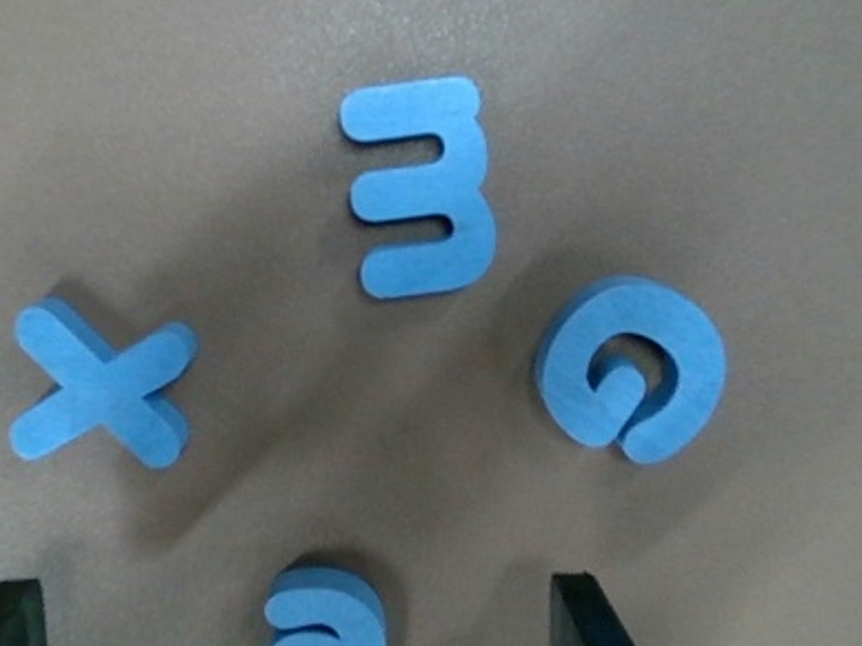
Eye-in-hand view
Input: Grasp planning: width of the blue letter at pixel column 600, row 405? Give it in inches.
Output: roughly 1.3 inches
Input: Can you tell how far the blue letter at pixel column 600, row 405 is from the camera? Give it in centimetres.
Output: roughly 15.1 centimetres
